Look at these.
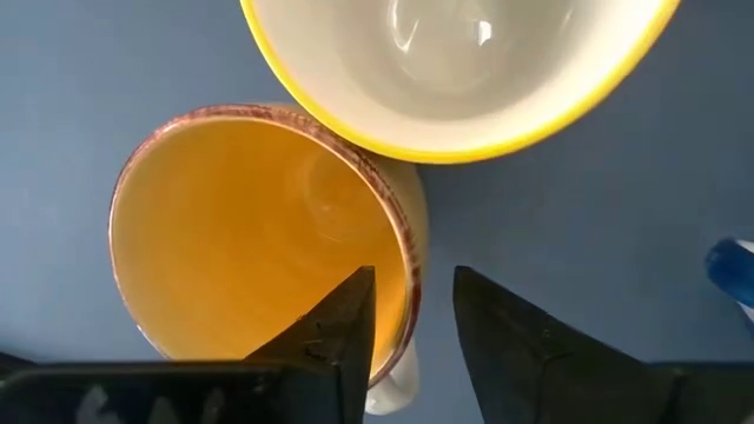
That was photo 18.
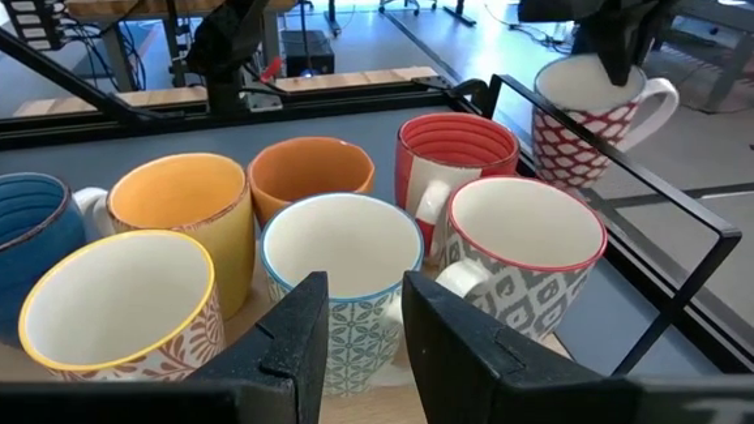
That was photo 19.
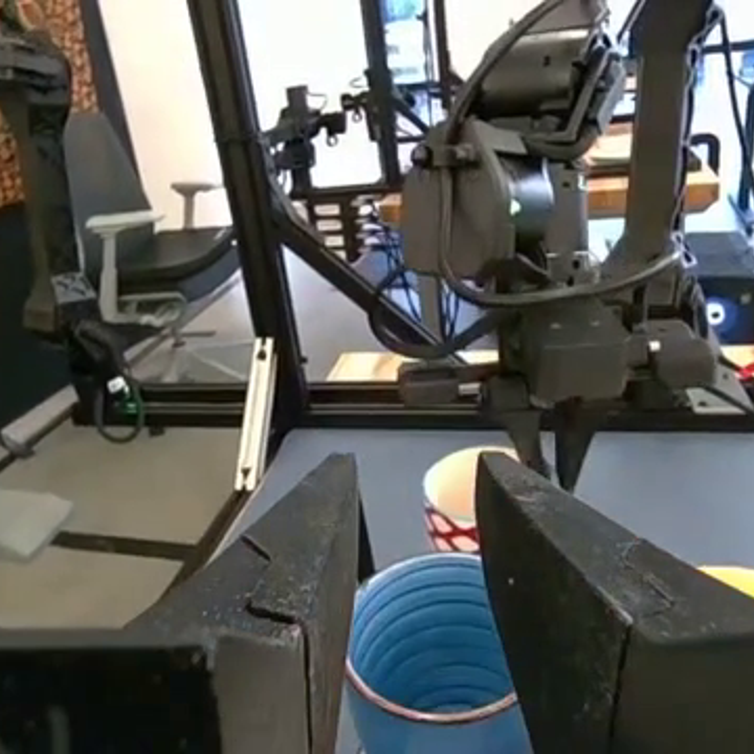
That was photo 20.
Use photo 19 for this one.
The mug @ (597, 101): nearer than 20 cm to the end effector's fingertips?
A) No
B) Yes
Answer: A
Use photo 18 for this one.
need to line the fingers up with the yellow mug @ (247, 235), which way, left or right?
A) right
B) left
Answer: B
